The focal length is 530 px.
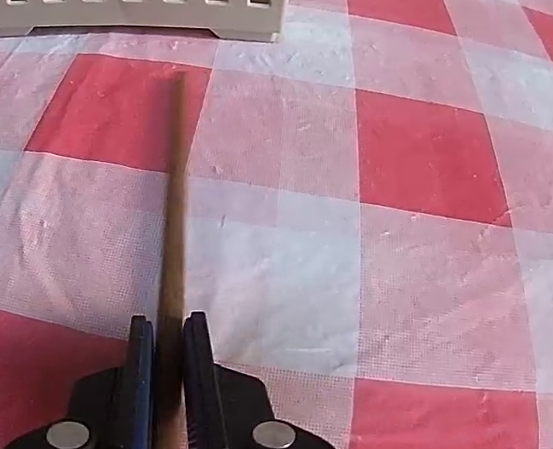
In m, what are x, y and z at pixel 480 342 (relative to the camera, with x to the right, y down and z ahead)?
(0.060, 0.033, 0.142)

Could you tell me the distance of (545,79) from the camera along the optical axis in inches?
8.99

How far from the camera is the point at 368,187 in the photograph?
6.73 inches

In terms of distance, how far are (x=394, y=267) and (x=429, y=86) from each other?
9.3 centimetres

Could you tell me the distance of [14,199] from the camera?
0.490ft

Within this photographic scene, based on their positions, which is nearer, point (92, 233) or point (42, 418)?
point (42, 418)

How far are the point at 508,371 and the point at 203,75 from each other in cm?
14.9

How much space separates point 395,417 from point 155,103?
0.132 m

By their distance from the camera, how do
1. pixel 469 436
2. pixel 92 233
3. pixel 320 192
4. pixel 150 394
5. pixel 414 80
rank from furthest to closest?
pixel 414 80 > pixel 320 192 > pixel 92 233 > pixel 469 436 > pixel 150 394

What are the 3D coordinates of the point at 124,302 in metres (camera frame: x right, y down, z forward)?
(-0.040, 0.021, 0.135)

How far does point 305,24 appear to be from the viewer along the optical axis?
22.5cm

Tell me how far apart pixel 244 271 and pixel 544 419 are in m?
0.099

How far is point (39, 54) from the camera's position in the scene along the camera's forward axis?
195mm

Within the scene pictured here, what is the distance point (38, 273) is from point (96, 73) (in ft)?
0.297

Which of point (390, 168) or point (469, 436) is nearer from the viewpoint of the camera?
point (469, 436)

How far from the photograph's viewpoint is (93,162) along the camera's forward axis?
0.162 meters

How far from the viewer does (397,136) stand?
0.616 feet

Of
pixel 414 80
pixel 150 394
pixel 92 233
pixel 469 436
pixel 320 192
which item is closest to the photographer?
pixel 150 394

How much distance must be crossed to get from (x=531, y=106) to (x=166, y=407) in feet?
0.637

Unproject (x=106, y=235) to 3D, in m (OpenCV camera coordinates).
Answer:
(-0.049, 0.003, 0.147)

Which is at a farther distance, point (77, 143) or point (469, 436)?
point (77, 143)

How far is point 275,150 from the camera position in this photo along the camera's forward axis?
0.175 m

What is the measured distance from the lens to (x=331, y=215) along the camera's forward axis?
162 mm
